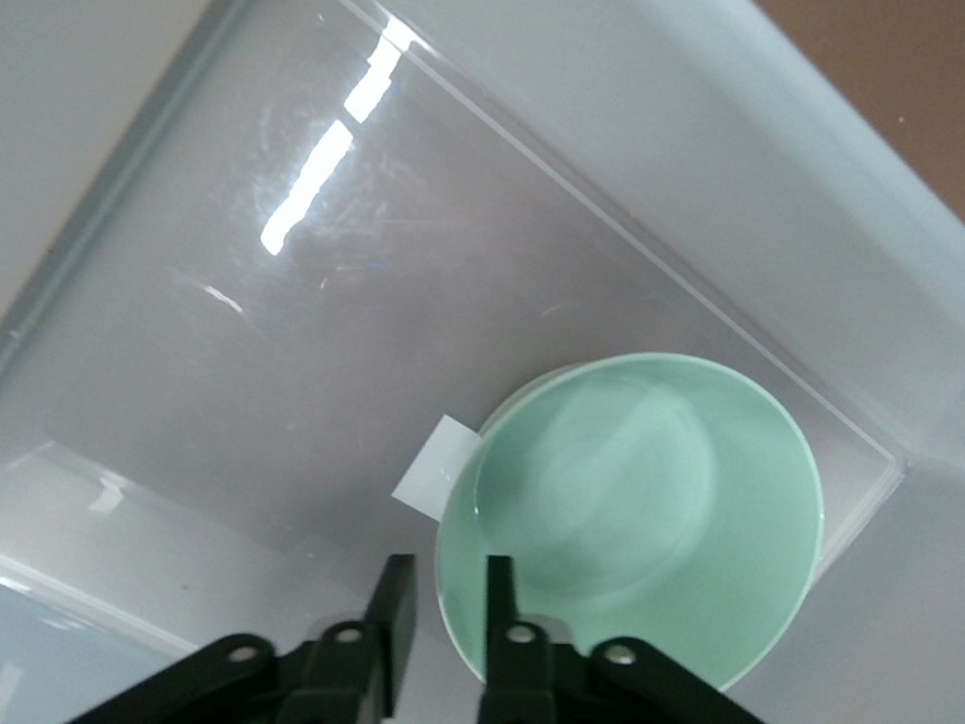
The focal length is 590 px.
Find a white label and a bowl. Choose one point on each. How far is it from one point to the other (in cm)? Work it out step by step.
White label: pixel (433, 469), depth ≈ 20.5 cm
Bowl: pixel (649, 515), depth ≈ 22.0 cm
Offset across the image ≈ 8.2 cm
Depth offset = 22.0 - 20.5 = 1.5 cm
Total distance = √(offset across the image² + depth offset²) = √(8.2² + 1.5²) = 8.3 cm
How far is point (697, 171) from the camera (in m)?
0.192
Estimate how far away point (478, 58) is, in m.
0.176
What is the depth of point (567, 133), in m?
0.185
